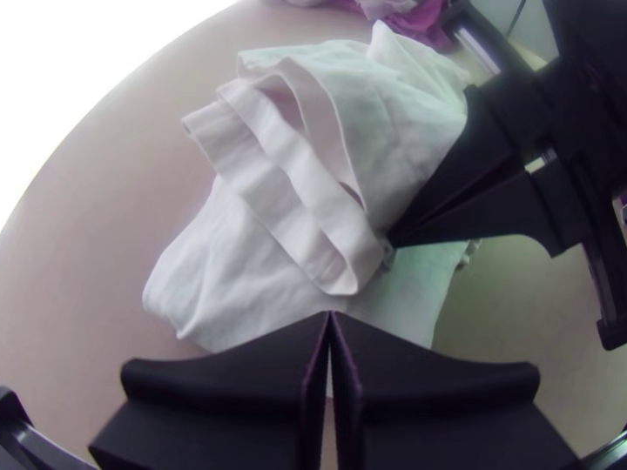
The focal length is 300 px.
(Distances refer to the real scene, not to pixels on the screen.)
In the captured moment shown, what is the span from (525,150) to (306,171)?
0.088 meters

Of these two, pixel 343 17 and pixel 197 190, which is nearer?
pixel 197 190

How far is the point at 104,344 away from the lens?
0.173 meters

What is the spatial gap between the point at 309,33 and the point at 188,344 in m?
0.371

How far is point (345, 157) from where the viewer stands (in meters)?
0.121

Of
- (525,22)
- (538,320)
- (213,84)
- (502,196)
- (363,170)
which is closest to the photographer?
(502,196)

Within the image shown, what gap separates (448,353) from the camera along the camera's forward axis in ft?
0.578

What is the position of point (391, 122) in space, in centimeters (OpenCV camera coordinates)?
(3.4, -5.1, 12.5)

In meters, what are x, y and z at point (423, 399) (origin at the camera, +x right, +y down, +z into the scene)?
(0.015, 0.023, 0.036)

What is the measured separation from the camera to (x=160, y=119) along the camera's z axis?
260mm

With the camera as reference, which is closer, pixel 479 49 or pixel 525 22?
pixel 479 49

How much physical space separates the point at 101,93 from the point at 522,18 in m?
1.624

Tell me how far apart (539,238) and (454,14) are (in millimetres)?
105

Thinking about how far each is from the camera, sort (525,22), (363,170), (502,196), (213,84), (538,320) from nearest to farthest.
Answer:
(502,196), (363,170), (538,320), (213,84), (525,22)

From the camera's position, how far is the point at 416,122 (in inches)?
4.88

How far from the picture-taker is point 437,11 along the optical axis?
0.292m

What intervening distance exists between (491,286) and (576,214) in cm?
13.8

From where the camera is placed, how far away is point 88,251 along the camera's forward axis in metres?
0.202

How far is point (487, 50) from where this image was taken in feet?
0.302

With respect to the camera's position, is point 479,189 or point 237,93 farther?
point 237,93

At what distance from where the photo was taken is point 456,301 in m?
0.191

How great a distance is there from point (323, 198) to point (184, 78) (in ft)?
0.920

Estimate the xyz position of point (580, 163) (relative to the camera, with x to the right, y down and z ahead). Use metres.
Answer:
(0.088, -0.025, 0.068)
